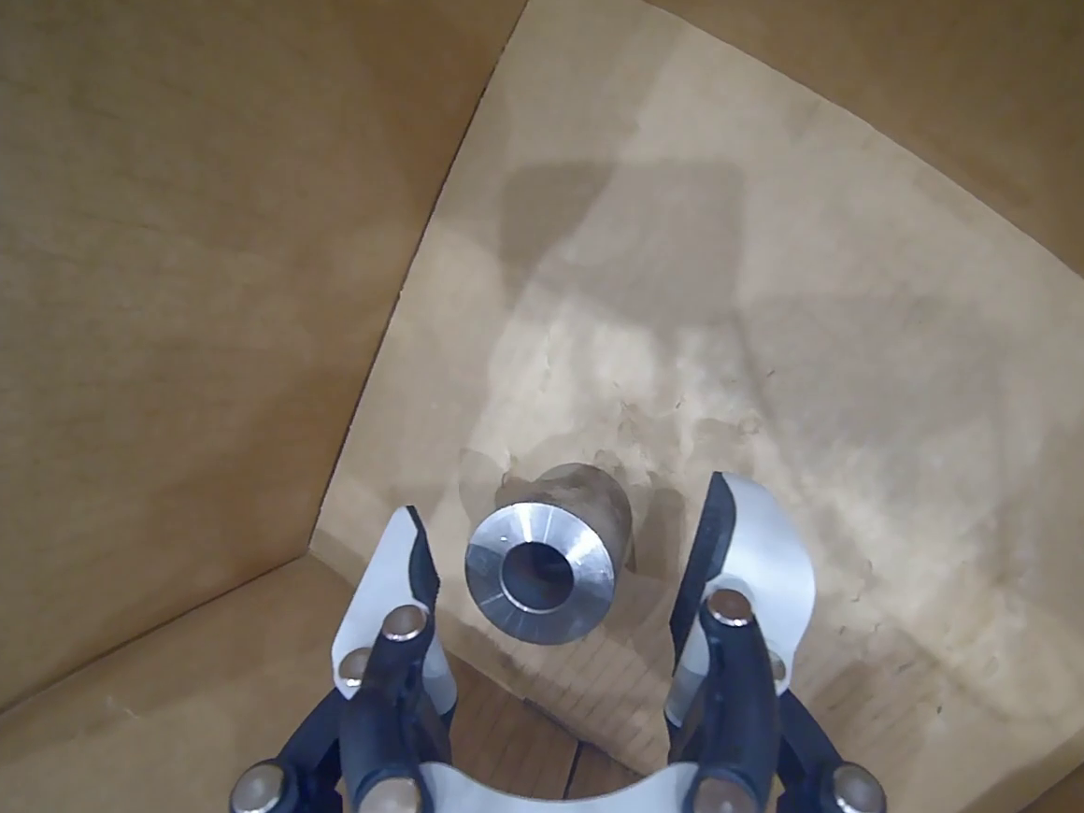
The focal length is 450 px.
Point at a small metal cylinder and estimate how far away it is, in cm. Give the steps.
Location: (545, 561)
Endpoints: (477, 526), (620, 574)
Apparent size = √((620 − 477)² + (574 − 526)²) = 151 px
True size ≈ 3.7 cm
Depth = focal length × true size ÷ apparent size = 450 × 3.7 ÷ 151 = 11.0 cm
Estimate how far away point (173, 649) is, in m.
0.137
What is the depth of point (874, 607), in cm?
14.7
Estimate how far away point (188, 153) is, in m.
0.079
